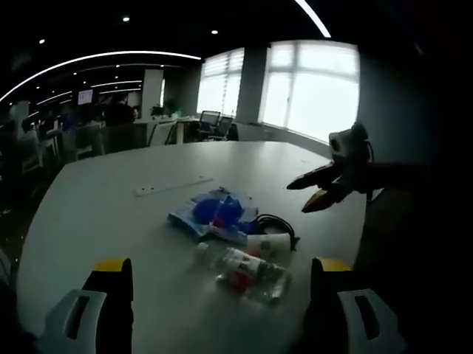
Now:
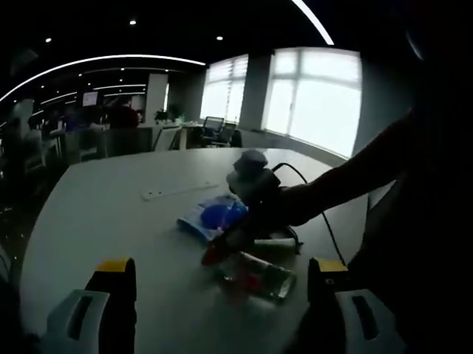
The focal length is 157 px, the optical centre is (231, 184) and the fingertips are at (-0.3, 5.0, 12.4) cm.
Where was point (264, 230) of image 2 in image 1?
[259, 225]
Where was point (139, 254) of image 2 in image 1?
[134, 253]
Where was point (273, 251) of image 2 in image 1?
[266, 247]
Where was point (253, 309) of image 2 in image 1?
[247, 309]
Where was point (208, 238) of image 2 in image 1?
[199, 234]
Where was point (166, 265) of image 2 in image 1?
[158, 264]
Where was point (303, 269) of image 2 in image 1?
[302, 268]
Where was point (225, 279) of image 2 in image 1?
[217, 277]
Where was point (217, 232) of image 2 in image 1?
[209, 228]
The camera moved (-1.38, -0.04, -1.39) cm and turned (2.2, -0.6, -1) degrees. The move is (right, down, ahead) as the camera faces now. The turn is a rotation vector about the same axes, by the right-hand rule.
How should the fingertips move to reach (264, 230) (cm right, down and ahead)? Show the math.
In image 1: (259, 225)
Lens distortion: small
Without the rotation = (259, 225) rotated by (-2.2, 0.6, 1) degrees = (260, 232)
Shift in x = 260 − 264 = -4 px, too small to triangulate
Depth ≈ 24.5 cm
Right of the camera ≈ 5.4 cm
Down from the camera ≈ 7.5 cm
From the fingertips = (right, down, depth) − fingertips = (5.4, 7.5, 24.5) − (-0.3, 5.0, 12.4) = (5.7, 2.5, 12.1) cm
Would closing now pinch that exact spot? no
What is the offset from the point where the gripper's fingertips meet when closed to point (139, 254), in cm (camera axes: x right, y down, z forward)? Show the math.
In image 1: (134, 253)
Lens distortion: too large to triangulate
Depth ≈ 26.9 cm
Right of the camera ≈ -19.9 cm
Down from the camera ≈ 15.1 cm
From the fingertips = (right, down, depth) − fingertips = (-19.9, 15.1, 26.9) − (-0.3, 5.0, 12.4) = (-19.6, 10.1, 14.5) cm
Would closing now pinch that exact spot? no
